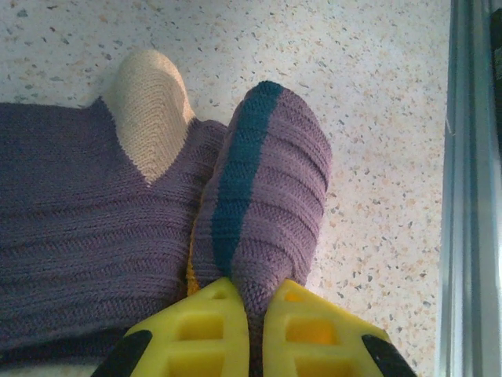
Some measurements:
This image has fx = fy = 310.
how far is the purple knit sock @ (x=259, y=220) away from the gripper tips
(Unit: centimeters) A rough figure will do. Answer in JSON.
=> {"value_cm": 3}
